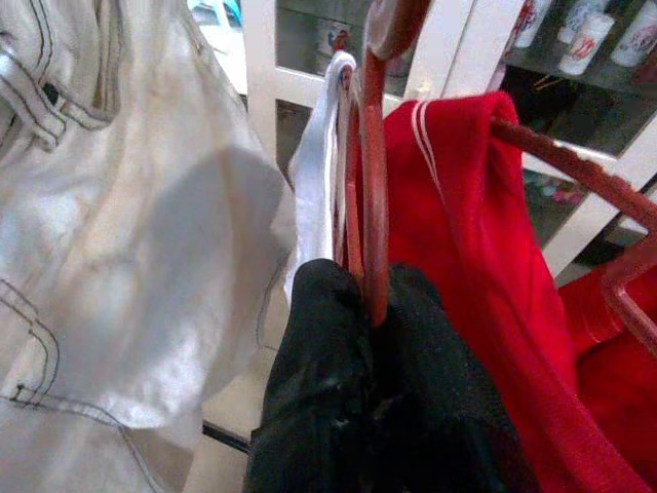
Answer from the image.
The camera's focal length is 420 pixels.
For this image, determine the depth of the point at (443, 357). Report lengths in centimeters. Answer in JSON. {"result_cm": 6.4}
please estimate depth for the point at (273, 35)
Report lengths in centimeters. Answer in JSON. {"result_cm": 67.6}
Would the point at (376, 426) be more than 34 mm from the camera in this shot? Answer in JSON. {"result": true}
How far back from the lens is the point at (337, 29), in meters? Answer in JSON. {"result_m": 0.694}
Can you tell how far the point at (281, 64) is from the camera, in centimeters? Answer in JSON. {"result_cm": 71.8}
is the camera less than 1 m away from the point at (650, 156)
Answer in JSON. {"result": true}
